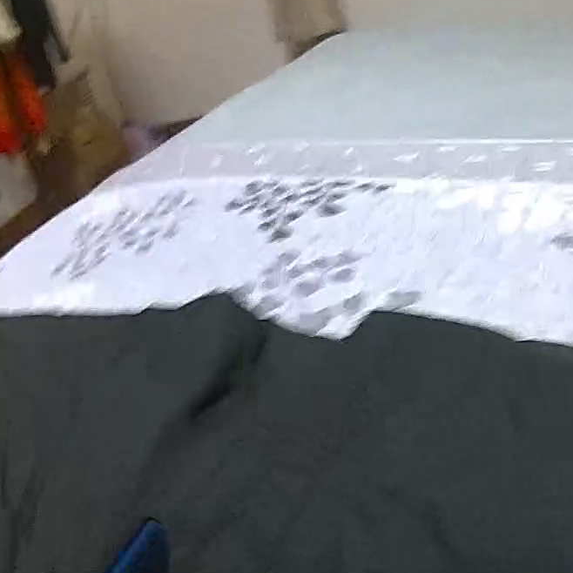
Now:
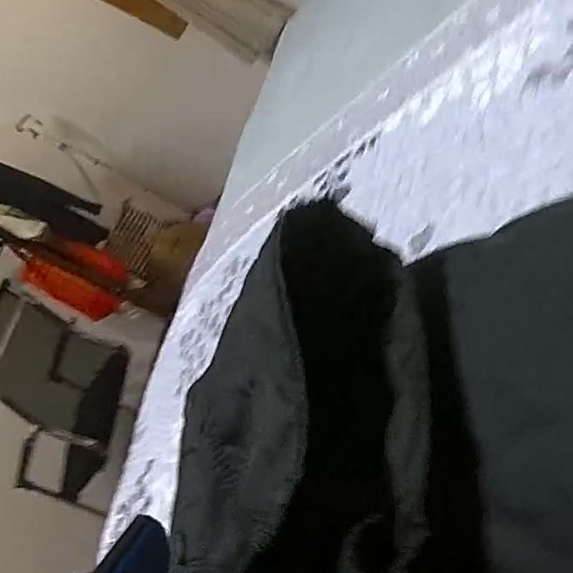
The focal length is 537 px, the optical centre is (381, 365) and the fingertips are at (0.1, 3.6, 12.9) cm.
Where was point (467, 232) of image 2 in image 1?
[454, 318]
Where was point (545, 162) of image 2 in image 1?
[551, 309]
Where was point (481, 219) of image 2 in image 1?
[471, 317]
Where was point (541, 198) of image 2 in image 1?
[537, 333]
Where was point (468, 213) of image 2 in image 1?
[460, 305]
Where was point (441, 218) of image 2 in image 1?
[431, 292]
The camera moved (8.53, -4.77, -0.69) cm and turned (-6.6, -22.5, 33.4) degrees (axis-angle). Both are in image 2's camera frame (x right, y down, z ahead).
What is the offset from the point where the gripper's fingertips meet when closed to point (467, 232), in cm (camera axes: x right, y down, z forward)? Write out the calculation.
Same point in image 1: (454, 318)
Lens distortion: small
Without the rotation = (454, 318) rotated by (6.6, 22.5, -33.4) degrees = (618, 143)
Shift in x = 618 - 467 = 151 px
Pixels from centre = 618 - 381 = 237 px
Depth = (focal length · move right - pixels from centre · move ahead) / shift = (537 · 8.53 - 237 · (-0.69)) / 151 = (4580.61 - (-163.53)) / 151 = 4744.14 / 151 = 31.4 cm
Right of the camera ≈ 5.1 cm
Down from the camera ≈ -8.0 cm
From the fingertips = (right, down, depth) - fingertips = (5.1, -8.0, 31.4) - (0.1, 3.6, 12.9) = (5.0, -11.6, 18.5) cm
If I closed now, would that point be between the fingertips? no
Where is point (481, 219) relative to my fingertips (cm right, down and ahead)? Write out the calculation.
Same point in image 1: (471, 317)
Lens distortion: small
Without the rotation = (471, 317) rotated by (6.6, 22.5, -33.4) degrees = (636, 129)
Shift in x = 636 - 481 = 155 px
Pixels from centre = 636 - 381 = 255 px
Depth = (focal length · move right - pixels from centre · move ahead) / shift = (537 · 8.53 - 255 · (-0.69)) / 155 = (4580.61 - (-175.95)) / 155 = 4756.56 / 155 = 30.7 cm
Right of the camera ≈ 5.9 cm
Down from the camera ≈ -8.7 cm
From the fingertips = (right, down, depth) - fingertips = (5.9, -8.7, 30.7) - (0.1, 3.6, 12.9) = (5.8, -12.3, 17.8) cm
If I closed now, would that point be between the fingertips? no
